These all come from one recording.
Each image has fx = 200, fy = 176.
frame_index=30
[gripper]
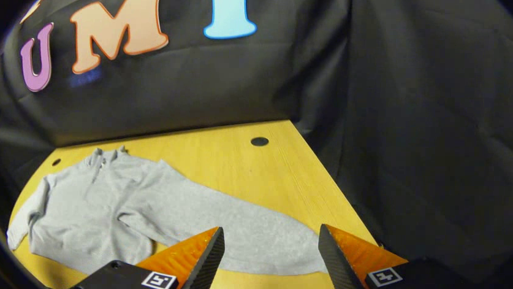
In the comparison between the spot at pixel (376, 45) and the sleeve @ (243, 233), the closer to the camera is the sleeve @ (243, 233).
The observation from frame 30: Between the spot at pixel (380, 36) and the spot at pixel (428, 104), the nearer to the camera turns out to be the spot at pixel (428, 104).
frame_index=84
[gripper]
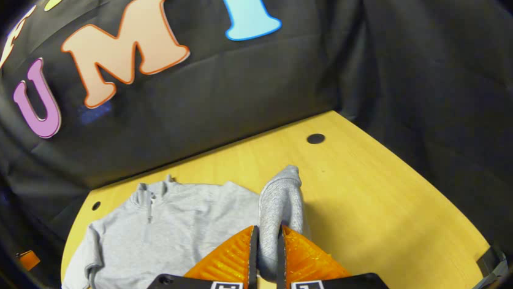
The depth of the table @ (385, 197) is 32 cm.
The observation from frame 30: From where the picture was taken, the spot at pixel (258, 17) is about 52 cm away.
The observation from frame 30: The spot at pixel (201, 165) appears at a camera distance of 50 cm.
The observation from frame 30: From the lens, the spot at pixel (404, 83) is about 44 cm away.
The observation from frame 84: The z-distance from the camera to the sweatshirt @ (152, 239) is 35 cm.
